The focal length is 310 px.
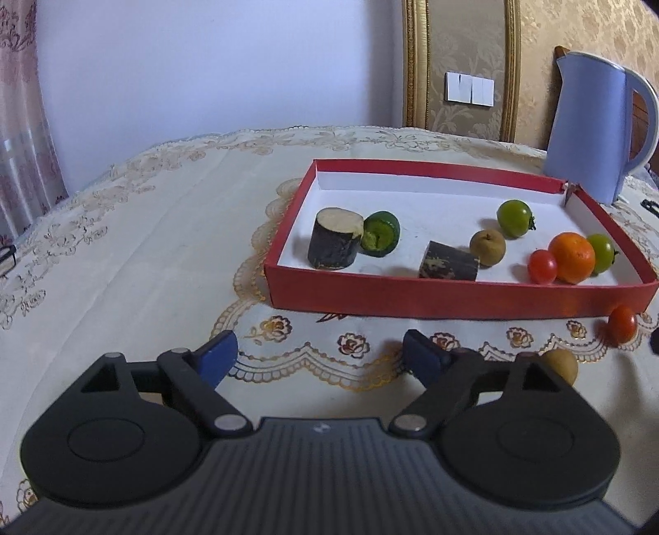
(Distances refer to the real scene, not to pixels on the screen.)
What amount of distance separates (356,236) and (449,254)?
62 millimetres

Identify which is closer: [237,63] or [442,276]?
[442,276]

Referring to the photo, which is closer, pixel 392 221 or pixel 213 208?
pixel 392 221

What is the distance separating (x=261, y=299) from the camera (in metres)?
0.194

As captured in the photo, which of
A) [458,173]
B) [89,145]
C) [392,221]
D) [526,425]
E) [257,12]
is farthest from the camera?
[89,145]

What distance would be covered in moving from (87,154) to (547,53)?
1.680 meters

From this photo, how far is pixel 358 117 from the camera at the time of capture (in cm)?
86.2

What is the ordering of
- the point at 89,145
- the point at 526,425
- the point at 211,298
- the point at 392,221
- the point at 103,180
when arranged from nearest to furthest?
the point at 526,425
the point at 211,298
the point at 392,221
the point at 103,180
the point at 89,145

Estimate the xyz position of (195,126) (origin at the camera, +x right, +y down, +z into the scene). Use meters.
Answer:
(-0.387, -0.407, 0.822)

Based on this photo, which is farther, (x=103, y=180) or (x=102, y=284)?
(x=103, y=180)

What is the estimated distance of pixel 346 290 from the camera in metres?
0.167

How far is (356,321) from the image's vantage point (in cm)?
17.7

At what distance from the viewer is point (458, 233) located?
0.246 m

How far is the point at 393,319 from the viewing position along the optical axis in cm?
17.7

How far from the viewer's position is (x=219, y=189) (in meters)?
0.352

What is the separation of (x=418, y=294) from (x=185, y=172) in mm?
399

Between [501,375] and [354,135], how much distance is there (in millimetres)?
530

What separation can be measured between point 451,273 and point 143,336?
0.191 m

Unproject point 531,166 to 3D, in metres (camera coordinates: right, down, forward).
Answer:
(0.365, -0.163, 0.429)

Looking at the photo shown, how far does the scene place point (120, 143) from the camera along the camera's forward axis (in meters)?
0.805

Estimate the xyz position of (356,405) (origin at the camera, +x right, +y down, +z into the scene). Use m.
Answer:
(0.016, 0.068, 0.133)

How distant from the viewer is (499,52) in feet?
2.186

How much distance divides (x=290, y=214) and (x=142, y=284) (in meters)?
0.128
